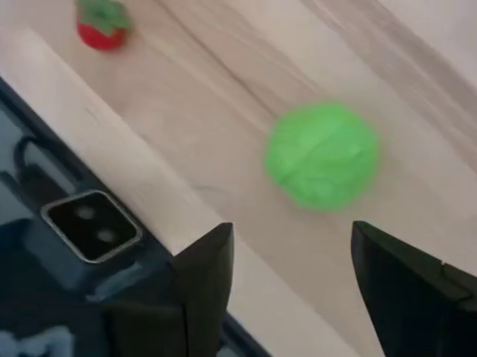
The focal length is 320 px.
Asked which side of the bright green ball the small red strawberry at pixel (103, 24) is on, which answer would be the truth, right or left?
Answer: left
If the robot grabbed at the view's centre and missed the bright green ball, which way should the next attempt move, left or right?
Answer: right
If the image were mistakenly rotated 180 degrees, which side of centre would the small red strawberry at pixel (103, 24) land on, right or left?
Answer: right
